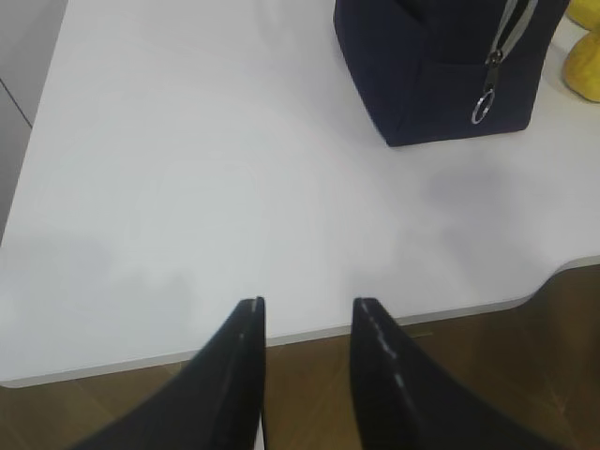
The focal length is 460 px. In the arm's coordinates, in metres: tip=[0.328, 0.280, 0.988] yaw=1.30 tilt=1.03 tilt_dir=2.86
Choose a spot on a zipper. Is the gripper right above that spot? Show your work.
Zipper: at (501, 51)
Where the gripper would land: below the picture
Error right in the picture ≈ 0.156 m
Error up in the picture ≈ 0.278 m
Picture right, in the arm's axes = (cos(yaw), sin(yaw)) = (cos(1.30), sin(1.30)) = (0.267, 0.964)
Picture up, in the arm's axes = (-sin(yaw), cos(yaw)) = (-0.964, 0.267)
Move = error right × picture right + error up × picture up = 0.156 × (0.267, 0.964) + 0.278 × (-0.964, 0.267) = (-0.226, 0.225) m
Goal = tip + move = (0.328, 0.280) + (-0.226, 0.225) = (0.102, 0.505) m
Distance to move = √((-0.226)² + 0.225²) = 0.319 m
Lined up (within 0.02 m)? 0.319 ≥ 0.02, so no
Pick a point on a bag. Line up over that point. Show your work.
Bag: at (444, 69)
Where the gripper would land: below the picture
Error right in the picture ≈ 0.114 m
Error up in the picture ≈ 0.270 m
Picture right, in the arm's axes = (cos(yaw), sin(yaw)) = (cos(1.30), sin(1.30)) = (0.267, 0.964)
Picture up, in the arm's axes = (-sin(yaw), cos(yaw)) = (-0.964, 0.267)
Move = error right × picture right + error up × picture up = 0.114 × (0.267, 0.964) + 0.270 × (-0.964, 0.267) = (-0.230, 0.182) m
Goal = tip + move = (0.328, 0.280) + (-0.230, 0.182) = (0.098, 0.462) m
Distance to move = √((-0.230)² + 0.182²) = 0.293 m
Lined up before the move (within 0.02 m)? 0.293 ≥ 0.02, so no
